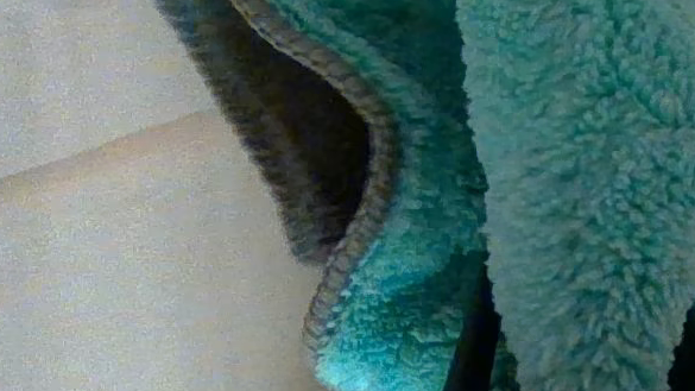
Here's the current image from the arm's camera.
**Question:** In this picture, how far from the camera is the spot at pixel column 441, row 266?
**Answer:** approximately 0.128 m

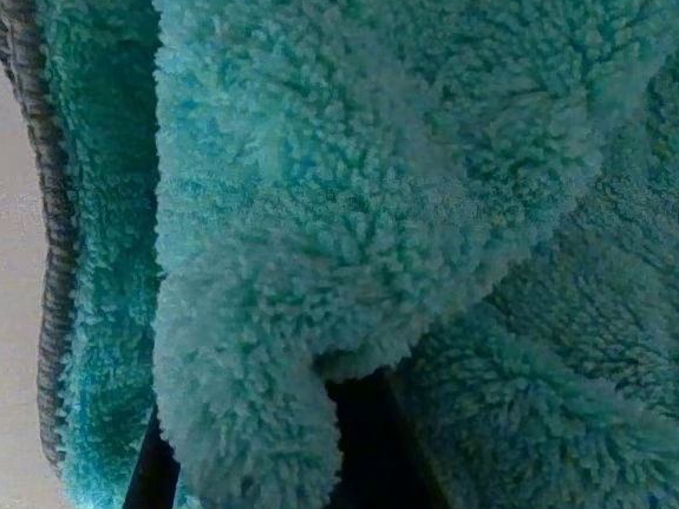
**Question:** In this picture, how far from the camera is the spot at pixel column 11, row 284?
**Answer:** approximately 0.115 m

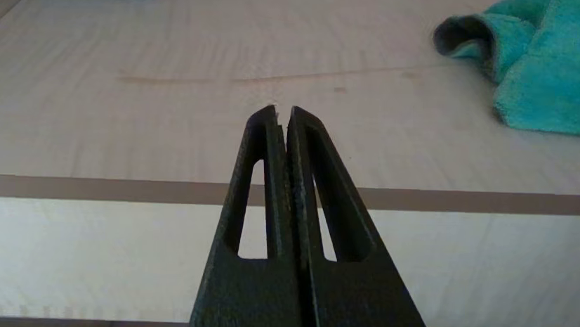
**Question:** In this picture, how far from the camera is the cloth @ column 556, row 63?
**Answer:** approximately 0.377 m

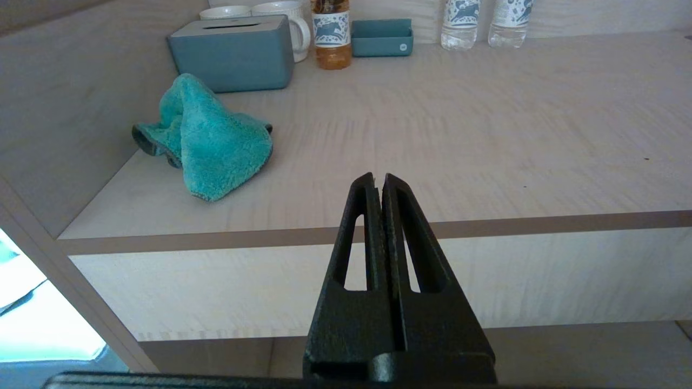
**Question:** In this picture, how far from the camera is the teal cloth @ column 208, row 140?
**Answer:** approximately 0.349 m

